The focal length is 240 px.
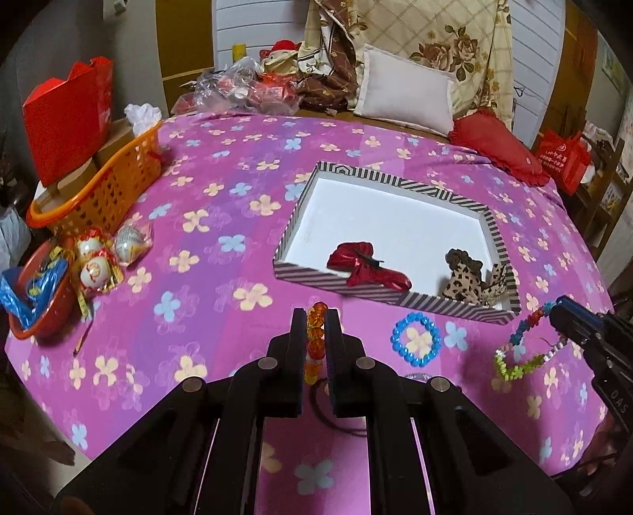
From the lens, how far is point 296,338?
0.306ft

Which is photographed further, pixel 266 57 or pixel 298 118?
pixel 266 57

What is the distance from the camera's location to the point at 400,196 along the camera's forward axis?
40.6cm

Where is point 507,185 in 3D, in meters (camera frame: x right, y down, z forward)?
(0.564, -0.212, 0.518)

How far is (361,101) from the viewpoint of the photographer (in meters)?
0.77

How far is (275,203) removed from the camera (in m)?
0.38

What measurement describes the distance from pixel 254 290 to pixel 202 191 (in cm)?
23.9

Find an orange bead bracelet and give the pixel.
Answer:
(315,341)

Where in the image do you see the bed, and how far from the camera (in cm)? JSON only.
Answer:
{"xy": [222, 206], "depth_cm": 36.3}

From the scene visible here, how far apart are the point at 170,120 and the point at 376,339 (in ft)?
2.69

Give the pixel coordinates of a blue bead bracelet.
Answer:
(416, 344)

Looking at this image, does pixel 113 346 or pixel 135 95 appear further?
pixel 135 95

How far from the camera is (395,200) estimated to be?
39.9cm

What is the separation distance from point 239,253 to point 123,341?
0.20 meters

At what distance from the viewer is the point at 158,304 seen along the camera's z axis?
0.844 ft

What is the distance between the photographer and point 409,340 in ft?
0.82

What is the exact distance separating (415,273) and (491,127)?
0.83 m

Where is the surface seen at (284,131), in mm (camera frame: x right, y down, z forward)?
(-75, -331, 570)

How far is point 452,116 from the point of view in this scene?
0.80 metres

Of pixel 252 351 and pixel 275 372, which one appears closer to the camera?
pixel 275 372
